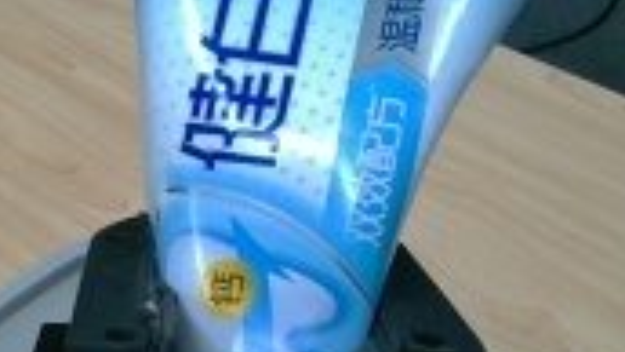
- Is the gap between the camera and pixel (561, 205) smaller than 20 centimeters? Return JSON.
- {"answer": false}
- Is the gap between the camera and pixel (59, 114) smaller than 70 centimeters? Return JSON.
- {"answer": true}
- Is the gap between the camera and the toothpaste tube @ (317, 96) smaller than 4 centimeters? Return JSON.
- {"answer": false}
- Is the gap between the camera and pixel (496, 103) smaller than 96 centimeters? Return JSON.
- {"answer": true}
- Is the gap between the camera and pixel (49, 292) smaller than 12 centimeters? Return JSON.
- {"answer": false}
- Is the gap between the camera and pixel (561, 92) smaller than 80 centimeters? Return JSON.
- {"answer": true}
